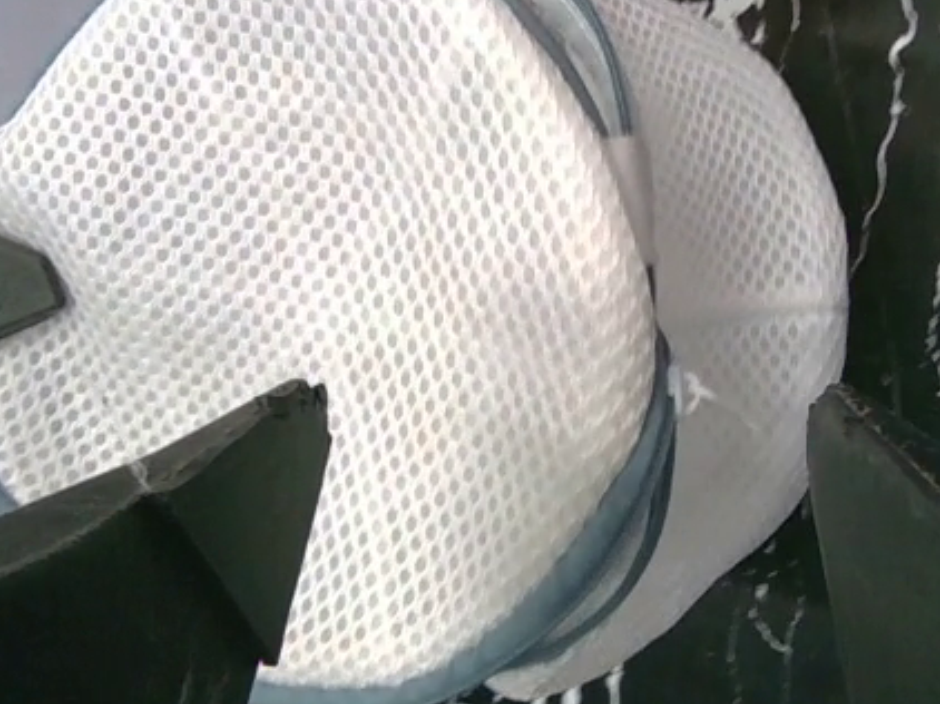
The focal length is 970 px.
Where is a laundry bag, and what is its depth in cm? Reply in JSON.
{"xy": [337, 179], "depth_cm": 19.6}
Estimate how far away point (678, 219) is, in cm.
19.7
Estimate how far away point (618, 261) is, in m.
0.171
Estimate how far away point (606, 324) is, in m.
0.173
